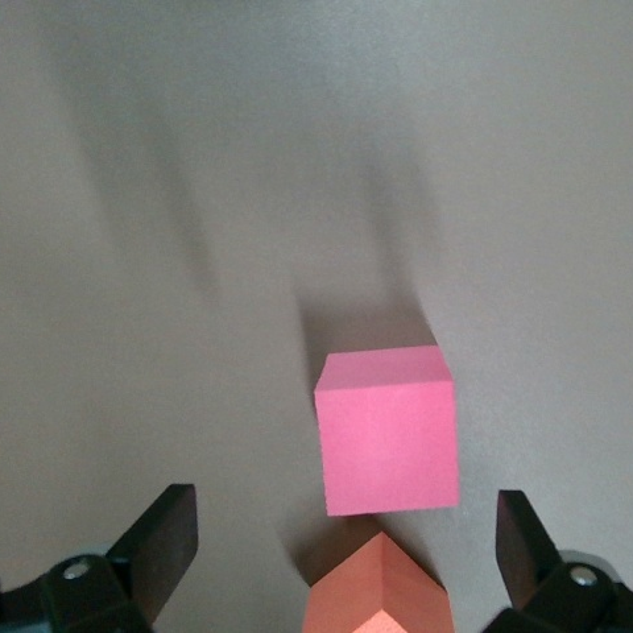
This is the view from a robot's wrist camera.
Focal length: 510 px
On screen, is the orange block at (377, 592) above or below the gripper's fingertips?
Below
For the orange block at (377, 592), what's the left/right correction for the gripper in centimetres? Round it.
Right 1 centimetre
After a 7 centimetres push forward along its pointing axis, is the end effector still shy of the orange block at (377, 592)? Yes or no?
Yes
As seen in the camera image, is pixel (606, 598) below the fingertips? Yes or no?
Yes
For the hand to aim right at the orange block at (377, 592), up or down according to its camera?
Down
